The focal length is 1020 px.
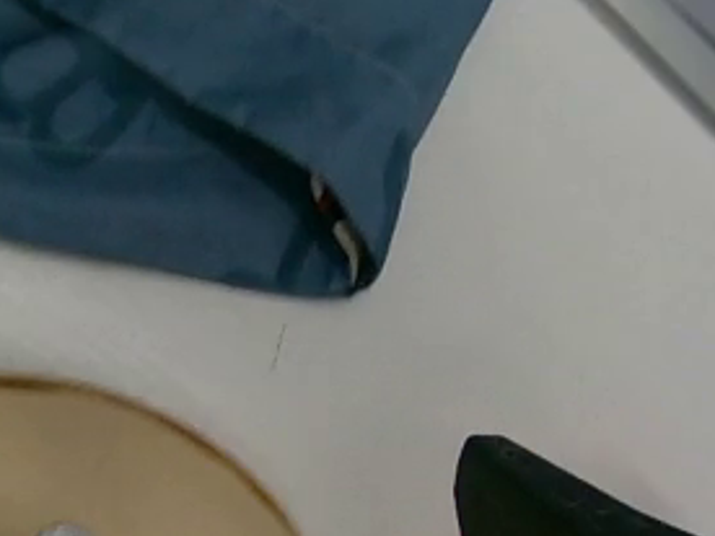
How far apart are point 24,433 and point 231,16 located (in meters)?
0.156

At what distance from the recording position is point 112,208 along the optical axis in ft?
1.120

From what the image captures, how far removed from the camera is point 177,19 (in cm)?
34.3

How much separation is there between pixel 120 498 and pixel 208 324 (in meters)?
0.070

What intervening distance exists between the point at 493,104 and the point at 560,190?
0.044 meters

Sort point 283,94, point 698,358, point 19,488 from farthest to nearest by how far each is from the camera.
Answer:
point 698,358 → point 283,94 → point 19,488

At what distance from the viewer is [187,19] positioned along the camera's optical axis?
1.129ft

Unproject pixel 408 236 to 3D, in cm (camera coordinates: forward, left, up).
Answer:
(39.6, -1.8, 1.1)

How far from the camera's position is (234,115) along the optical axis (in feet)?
1.105

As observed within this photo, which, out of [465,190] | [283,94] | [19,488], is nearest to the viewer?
[19,488]

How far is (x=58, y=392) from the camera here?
312mm

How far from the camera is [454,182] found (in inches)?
16.02

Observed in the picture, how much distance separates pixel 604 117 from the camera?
0.438 m

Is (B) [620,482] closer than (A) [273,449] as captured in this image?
No

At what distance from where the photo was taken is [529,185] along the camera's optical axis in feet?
1.376

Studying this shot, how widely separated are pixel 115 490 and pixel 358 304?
116 mm

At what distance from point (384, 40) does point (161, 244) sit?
0.345 ft

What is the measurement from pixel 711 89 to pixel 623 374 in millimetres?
132

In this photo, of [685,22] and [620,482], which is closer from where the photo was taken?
[620,482]

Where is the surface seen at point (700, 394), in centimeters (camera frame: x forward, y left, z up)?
(43.5, -13.7, -5.2)

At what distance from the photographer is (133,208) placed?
344 millimetres

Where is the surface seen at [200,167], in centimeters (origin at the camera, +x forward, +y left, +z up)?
(35.7, 5.6, 3.5)

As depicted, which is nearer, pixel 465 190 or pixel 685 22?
pixel 465 190
